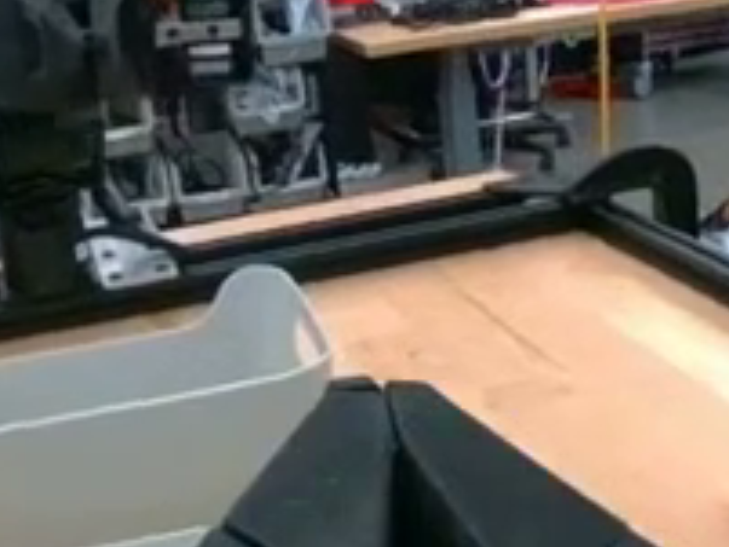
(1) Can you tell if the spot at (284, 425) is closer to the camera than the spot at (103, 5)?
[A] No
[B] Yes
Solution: B
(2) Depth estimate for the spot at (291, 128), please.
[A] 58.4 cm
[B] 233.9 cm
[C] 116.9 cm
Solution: B
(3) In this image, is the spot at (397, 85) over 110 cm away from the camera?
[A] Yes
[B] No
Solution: A
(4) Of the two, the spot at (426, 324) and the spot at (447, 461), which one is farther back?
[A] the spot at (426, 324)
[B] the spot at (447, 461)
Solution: A
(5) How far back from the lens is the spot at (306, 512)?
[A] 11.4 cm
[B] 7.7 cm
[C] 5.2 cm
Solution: B
